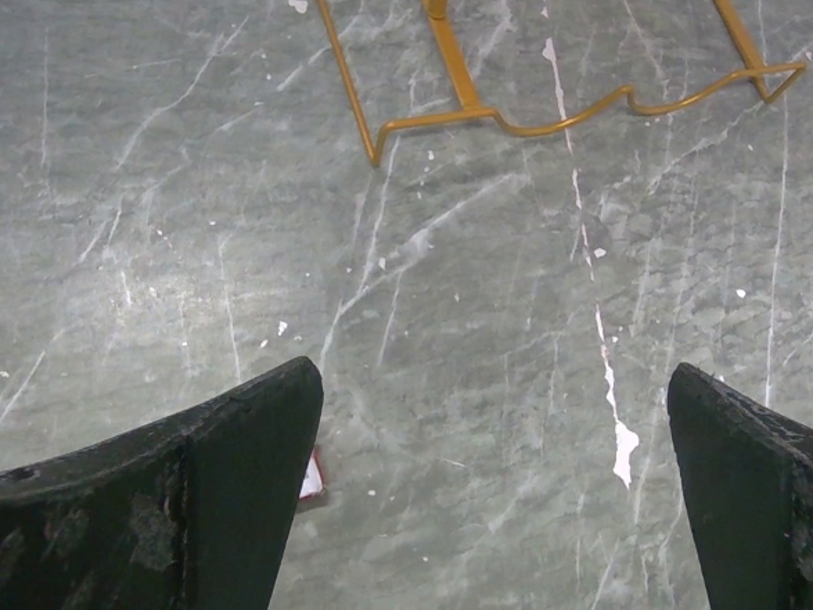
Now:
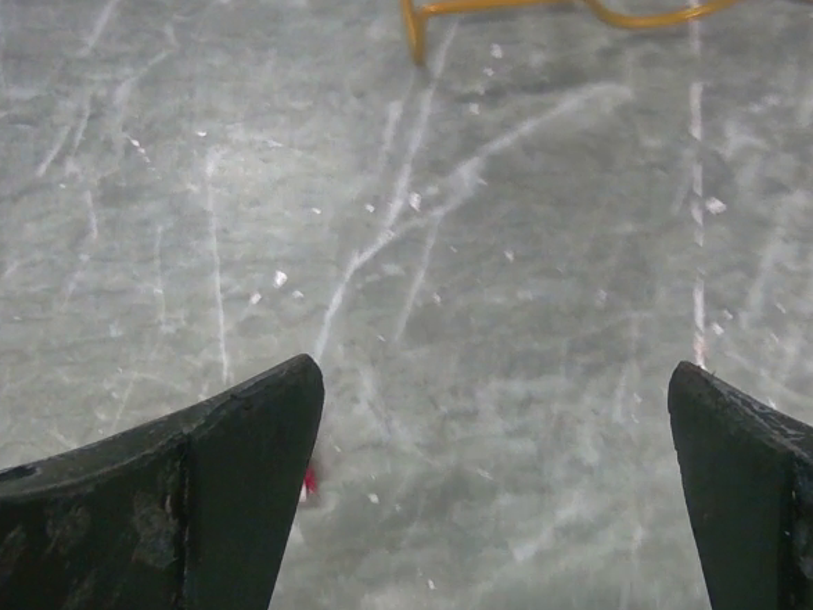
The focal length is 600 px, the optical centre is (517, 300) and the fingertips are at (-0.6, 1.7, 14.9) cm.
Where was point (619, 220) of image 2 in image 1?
[533, 267]
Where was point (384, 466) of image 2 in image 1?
[377, 466]
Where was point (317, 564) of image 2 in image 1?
[330, 553]
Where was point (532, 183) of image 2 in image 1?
[467, 245]
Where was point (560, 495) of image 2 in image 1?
[517, 475]
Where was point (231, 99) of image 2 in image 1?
[235, 197]
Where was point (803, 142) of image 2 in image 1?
[652, 205]
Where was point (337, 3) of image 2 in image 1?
[310, 127]
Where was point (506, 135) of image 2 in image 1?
[444, 212]
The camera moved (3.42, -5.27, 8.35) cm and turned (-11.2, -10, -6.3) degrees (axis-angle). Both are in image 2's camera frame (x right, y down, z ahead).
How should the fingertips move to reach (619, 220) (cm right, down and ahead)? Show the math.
Same point in image 1: (533, 267)
Lens distortion: small
Corrected for the turn = (533, 267) rotated by (11.2, 10, 6.3) degrees = (652, 153)
Shift in y = 153 - 220 = -67 px
Pixels from centre = 153 - 300 = -147 px
Depth = (focal length · move down - pixels from centre · move ahead) / shift = (600 · (-5.27) - (-147) · 8.35) / (-67) = (-3162 - (-1227.45)) / (-67) = -1934.55 / (-67) = 28.9 cm
Right of the camera = (x - centre x) · depth / focal length = (619 - 517) · 28.9 / 600 = 4.9 cm
Down from the camera = (y - centre y) · depth / focal length = (220 - 300) · 28.9 / 600 = -3.9 cm
Offset = (right, down, depth) - fingertips = (4.9, -3.9, 28.9) - (-0.6, 1.7, 14.9) = (5.5, -5.6, 14.0) cm
If I closed now, would that point be between the fingertips? no
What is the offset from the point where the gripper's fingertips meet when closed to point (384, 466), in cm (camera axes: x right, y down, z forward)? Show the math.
Same point in image 1: (377, 466)
Lens distortion: small
Corrected for the turn = (377, 466) rotated by (11.2, 10, 6.3) degrees = (477, 332)
Shift in y = 332 - 466 = -134 px
Pixels from centre = 332 - 300 = 32 px
Depth = (focal length · move down - pixels from centre · move ahead) / shift = (600 · (-5.27) - 32 · 8.35) / (-134) = (-3162 - 267.2) / (-134) = -3429.2 / (-134) = 25.6 cm
Right of the camera = (x - centre x) · depth / focal length = (384 - 517) · 25.6 / 600 = -5.7 cm
Down from the camera = (y - centre y) · depth / focal length = (466 - 300) · 25.6 / 600 = 7.1 cm
Offset = (right, down, depth) - fingertips = (-5.7, 7.1, 25.6) - (-0.6, 1.7, 14.9) = (-5.1, 5.4, 10.7) cm
If I closed now, would that point be between the fingertips? no
